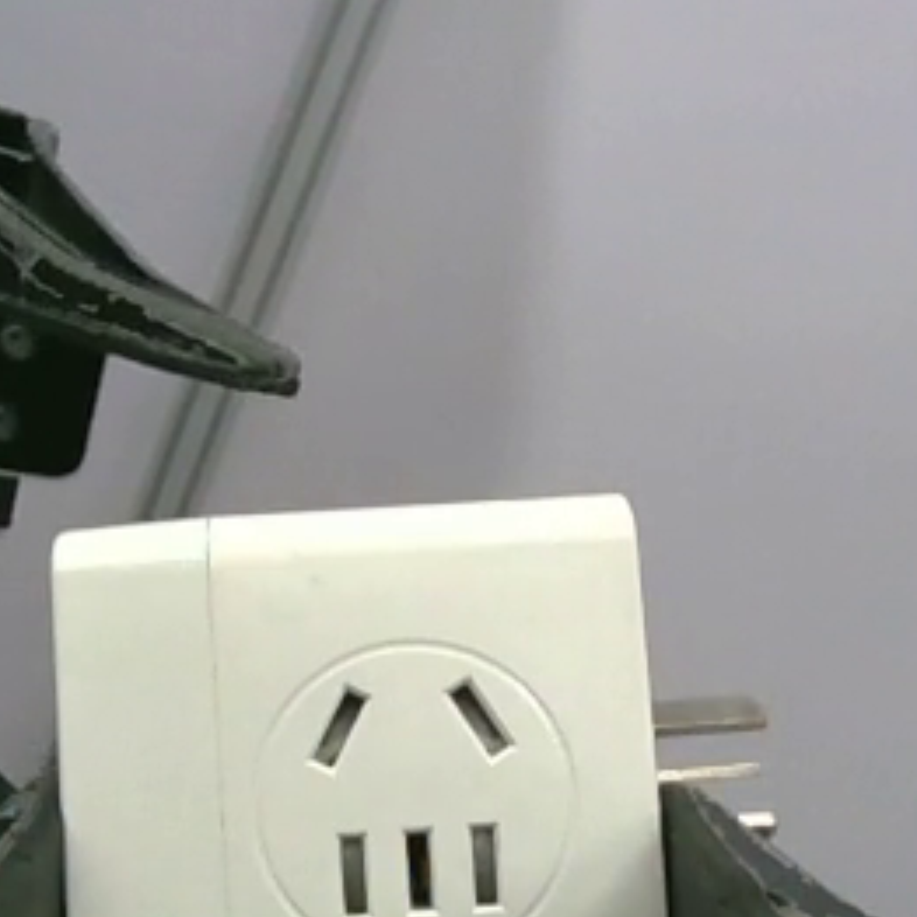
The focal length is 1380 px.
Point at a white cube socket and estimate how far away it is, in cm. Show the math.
Location: (365, 862)
Edges: (64, 823), (655, 789)
Size in pixels = √((655 − 64)² + (823 − 789)²) = 592 px
Physical size ≈ 5.8 cm
Depth = focal length × physical size ÷ size in pixels = 1380 × 5.8 ÷ 592 = 13.5 cm
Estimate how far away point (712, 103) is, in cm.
70.3
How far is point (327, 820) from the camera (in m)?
0.13
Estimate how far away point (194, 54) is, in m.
0.77
